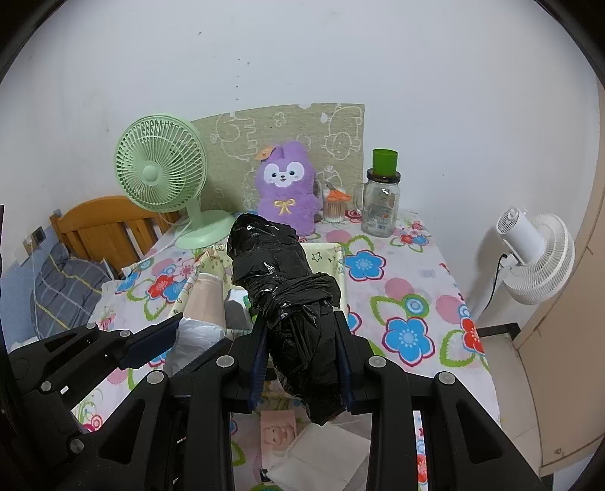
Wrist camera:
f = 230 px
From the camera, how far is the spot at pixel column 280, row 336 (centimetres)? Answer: 9.8 centimetres, roughly.
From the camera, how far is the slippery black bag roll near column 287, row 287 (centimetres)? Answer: 10.8 centimetres, roughly.
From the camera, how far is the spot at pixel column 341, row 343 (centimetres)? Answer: 9.1 centimetres, roughly.
